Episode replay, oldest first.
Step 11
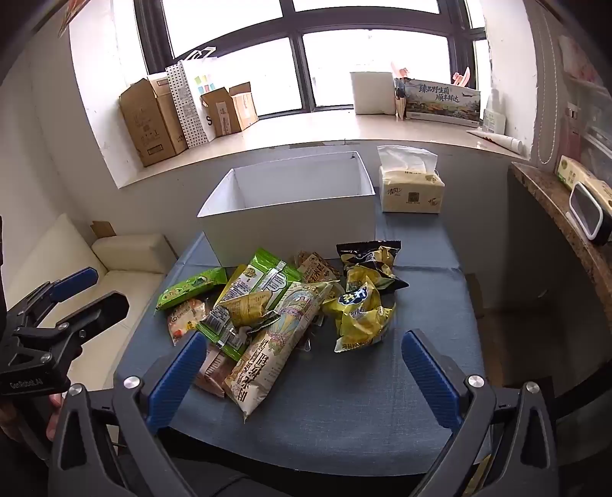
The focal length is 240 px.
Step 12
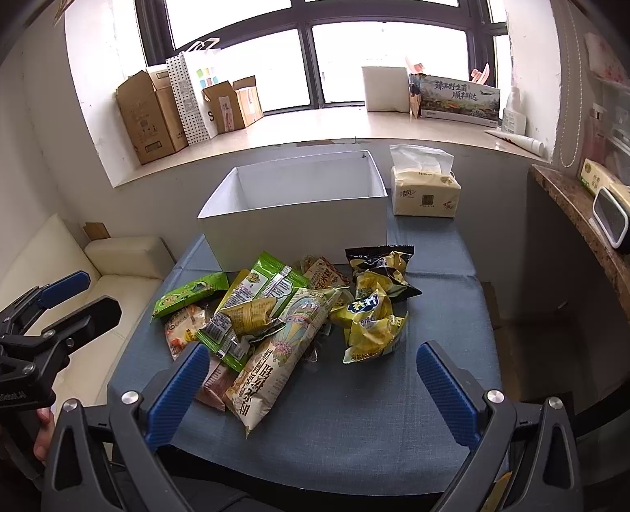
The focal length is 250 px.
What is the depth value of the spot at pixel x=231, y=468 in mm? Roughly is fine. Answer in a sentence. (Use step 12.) It's roughly 193 millimeters from the lens.
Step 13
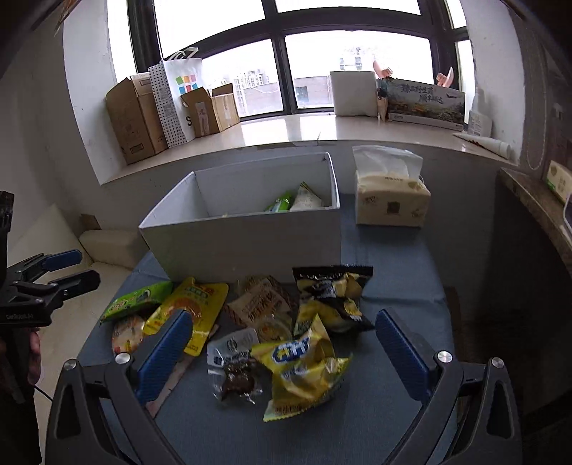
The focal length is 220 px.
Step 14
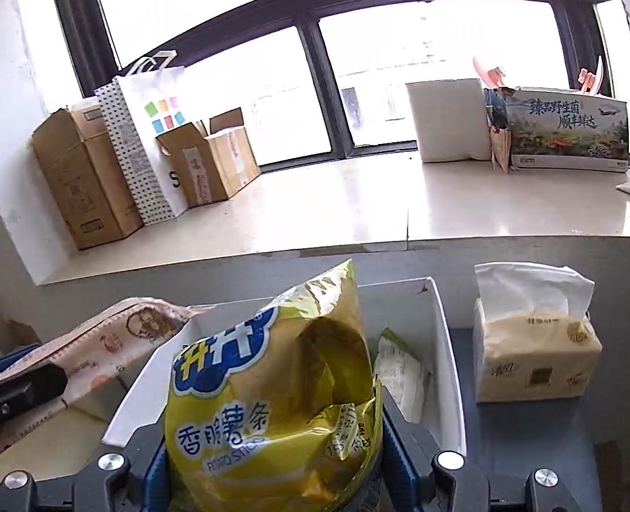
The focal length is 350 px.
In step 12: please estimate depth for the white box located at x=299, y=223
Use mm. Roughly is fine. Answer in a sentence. I'd estimate 357 millimeters.
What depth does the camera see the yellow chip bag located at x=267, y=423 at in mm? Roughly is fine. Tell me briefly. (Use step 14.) Estimated at 77 millimeters.
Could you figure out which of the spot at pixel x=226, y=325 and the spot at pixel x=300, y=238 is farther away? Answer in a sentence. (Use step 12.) The spot at pixel x=300, y=238, it's more distant.
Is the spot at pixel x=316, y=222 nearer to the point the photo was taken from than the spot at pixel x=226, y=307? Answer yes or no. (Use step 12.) No.
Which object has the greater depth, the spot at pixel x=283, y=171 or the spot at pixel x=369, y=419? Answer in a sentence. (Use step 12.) It would be the spot at pixel x=283, y=171.
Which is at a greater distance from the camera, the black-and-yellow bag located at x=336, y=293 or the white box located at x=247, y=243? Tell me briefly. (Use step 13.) The white box, by depth.
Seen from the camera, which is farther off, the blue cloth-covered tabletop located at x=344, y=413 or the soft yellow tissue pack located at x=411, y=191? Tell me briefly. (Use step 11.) The soft yellow tissue pack, I'd say.
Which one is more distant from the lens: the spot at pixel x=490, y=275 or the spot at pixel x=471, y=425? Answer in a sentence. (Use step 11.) I'd go with the spot at pixel x=490, y=275.
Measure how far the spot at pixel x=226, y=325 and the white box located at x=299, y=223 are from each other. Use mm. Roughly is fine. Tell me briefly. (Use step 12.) About 172 millimeters, straight-line.
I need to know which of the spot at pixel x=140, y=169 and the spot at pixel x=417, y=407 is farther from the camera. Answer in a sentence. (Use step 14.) The spot at pixel x=140, y=169 lies farther out.
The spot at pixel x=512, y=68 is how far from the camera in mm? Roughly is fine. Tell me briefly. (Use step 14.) 707 millimeters, roughly.
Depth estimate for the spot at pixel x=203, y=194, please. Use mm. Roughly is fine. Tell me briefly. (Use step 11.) About 696 millimeters from the camera.
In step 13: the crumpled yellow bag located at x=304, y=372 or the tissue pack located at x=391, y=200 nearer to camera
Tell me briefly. the crumpled yellow bag
